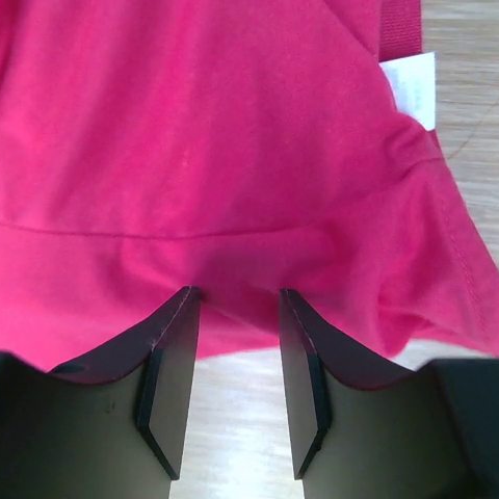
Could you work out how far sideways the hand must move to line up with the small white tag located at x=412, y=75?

From here, 6.2 cm to the right.

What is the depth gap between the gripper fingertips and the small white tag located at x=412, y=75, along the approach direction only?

Looks like 5.7 cm.

